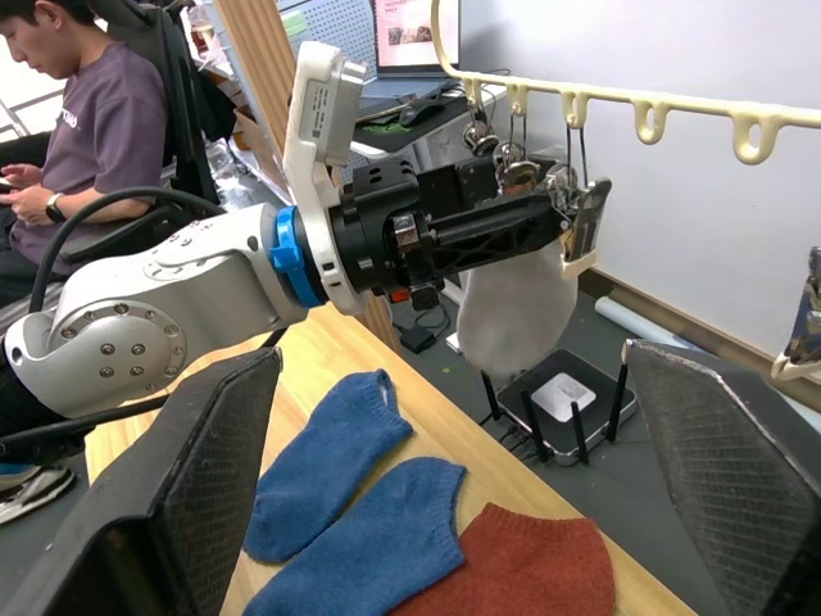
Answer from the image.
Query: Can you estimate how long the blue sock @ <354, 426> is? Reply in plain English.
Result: The true length of the blue sock @ <354, 426>, not its pixel size, is 16.5 cm.
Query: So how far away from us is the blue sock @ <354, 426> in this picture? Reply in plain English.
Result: The camera's distance to the blue sock @ <354, 426> comes out to 40.7 cm.
